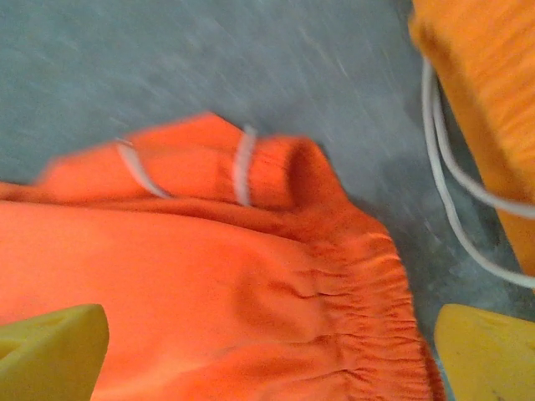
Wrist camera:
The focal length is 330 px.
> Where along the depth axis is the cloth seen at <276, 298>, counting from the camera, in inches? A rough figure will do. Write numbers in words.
seven inches
